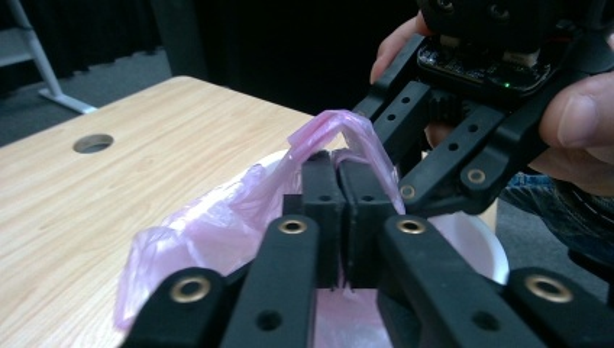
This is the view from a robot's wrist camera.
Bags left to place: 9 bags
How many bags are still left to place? 9 bags
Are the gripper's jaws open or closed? The jaws are closed, pinching the thin plastic between them.
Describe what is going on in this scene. Black gripper jaws in the foreground are pinching a thin, pinkish-purple plastic sheet or bag over a white container at a light wooden table. A person's hands hold another black jointed device on the right. The background is dark, with grey carpet visible on the floor.
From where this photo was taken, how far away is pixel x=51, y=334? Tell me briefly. About 24.2 cm.
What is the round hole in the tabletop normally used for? It is normally used for passing cables through the desk.
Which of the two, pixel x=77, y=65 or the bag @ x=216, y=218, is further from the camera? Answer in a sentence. It would be pixel x=77, y=65.
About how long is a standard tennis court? A standard tennis court is about 23.8 metres (78 feet) long.
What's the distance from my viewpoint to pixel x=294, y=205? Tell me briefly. Looks like 9.2 cm.
